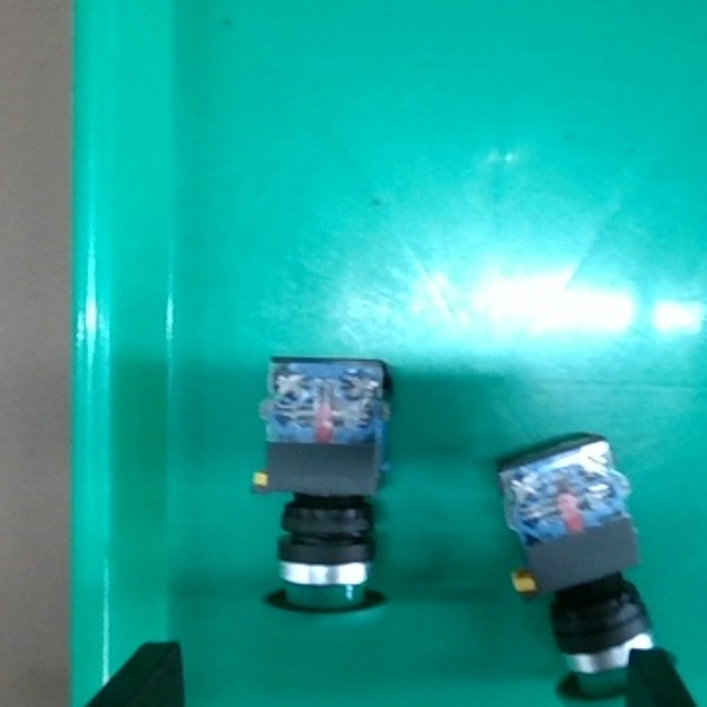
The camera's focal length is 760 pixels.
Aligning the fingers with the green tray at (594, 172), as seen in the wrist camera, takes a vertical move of 12.0 cm up.
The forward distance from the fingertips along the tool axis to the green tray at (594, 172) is 9.4 cm.
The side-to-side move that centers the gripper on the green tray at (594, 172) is 5.4 cm to the right.
